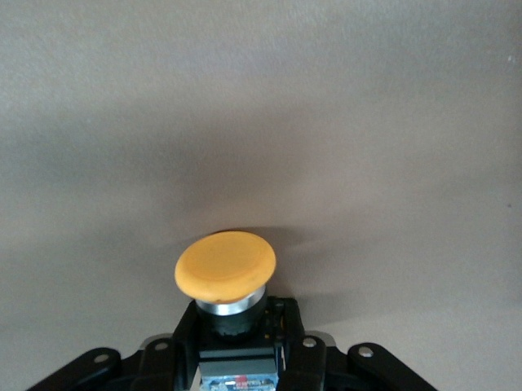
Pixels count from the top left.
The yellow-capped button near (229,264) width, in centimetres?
3.7
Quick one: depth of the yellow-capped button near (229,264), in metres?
0.118
